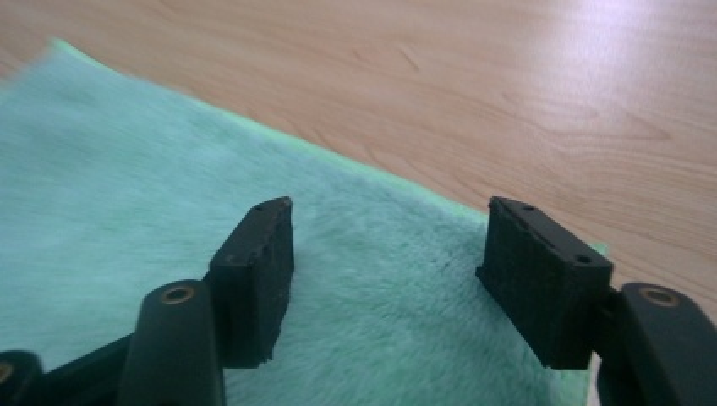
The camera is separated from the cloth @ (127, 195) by 133 mm.
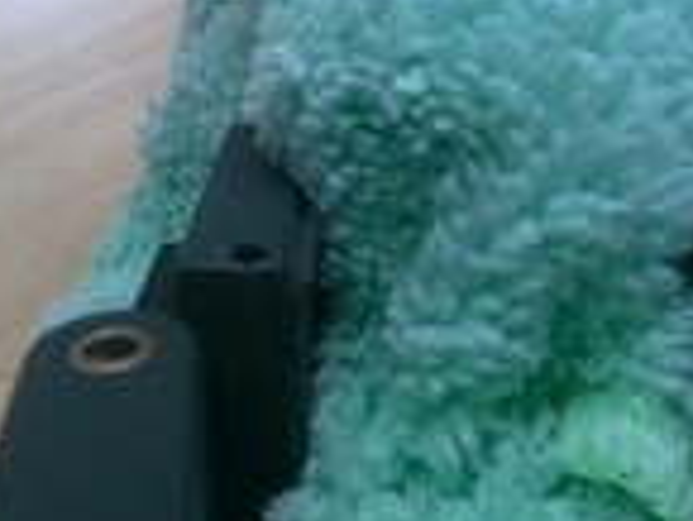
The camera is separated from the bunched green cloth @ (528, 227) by 79 mm.
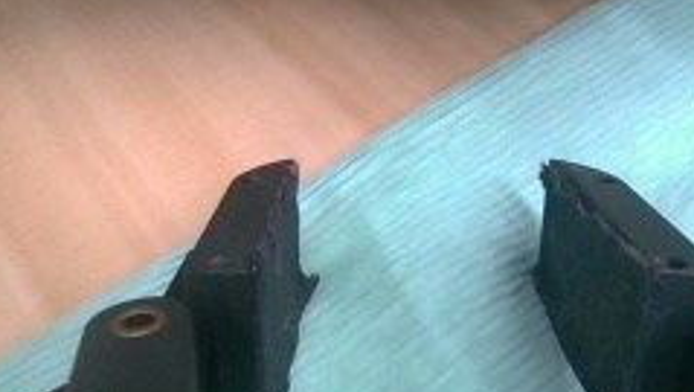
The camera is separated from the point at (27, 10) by 145 mm.
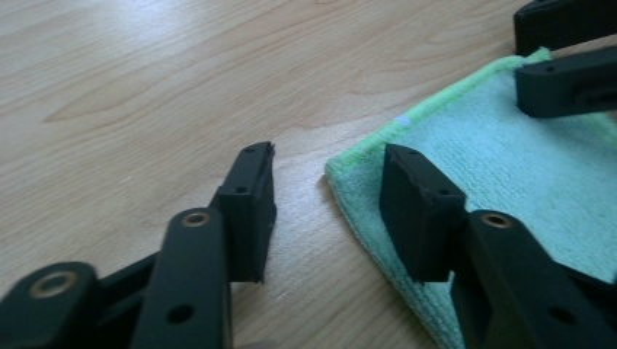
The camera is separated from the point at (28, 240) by 94 mm.
